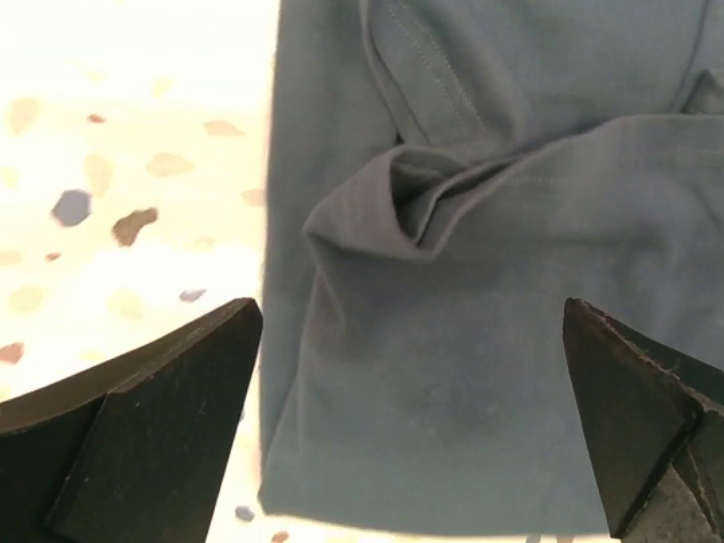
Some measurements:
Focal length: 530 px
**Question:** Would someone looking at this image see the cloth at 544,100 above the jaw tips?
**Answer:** yes

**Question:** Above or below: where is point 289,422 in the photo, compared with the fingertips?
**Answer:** below

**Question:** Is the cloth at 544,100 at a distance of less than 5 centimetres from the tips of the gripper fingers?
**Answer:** no

